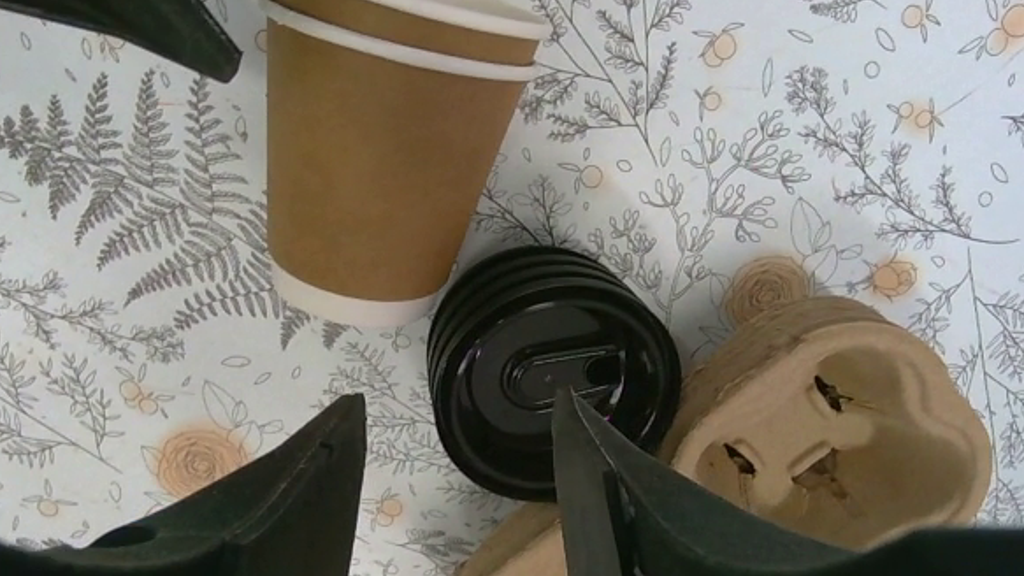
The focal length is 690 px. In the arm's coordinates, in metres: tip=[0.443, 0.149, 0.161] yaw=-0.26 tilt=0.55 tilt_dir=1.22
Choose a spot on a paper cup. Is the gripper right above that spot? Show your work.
Paper cup: at (385, 132)
Where the gripper would land: (448, 286)
Offset right in the picture ~ -0.018 m
Offset up in the picture ~ 0.054 m
Picture right, in the arm's axes = (cos(yaw), sin(yaw)) = (cos(-0.26), sin(-0.26)) = (0.966, -0.257)
Picture up, in the arm's axes = (-sin(yaw), cos(yaw)) = (0.257, 0.966)
Move = offset right * picture right + offset up * picture up = -0.018 * (0.966, -0.257) + 0.054 * (0.257, 0.966) = (-0.004, 0.057) m
Target = tip + move = (0.443, 0.149) + (-0.004, 0.057) = (0.439, 0.206) m
Length of the move = sqrt((-0.004)**2 + 0.057**2) = 0.057 m
Lined up (within 0.02 m)? 0.057 >= 0.02, so no
